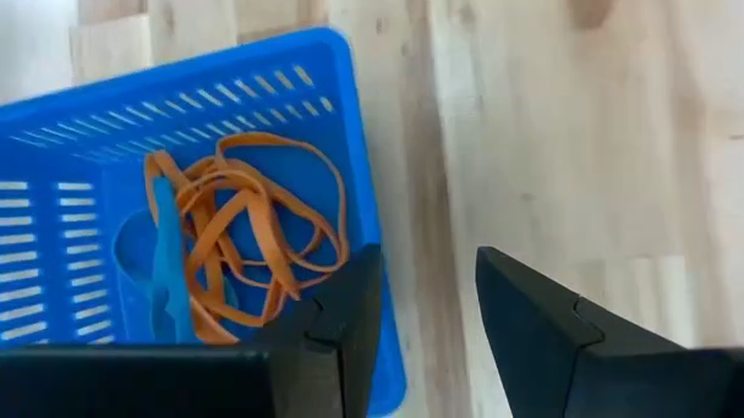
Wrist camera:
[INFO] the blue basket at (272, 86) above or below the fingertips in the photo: Above.
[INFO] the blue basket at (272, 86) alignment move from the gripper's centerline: Left: 52 mm, then up: 46 mm.
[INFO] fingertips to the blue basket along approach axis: 45 mm.
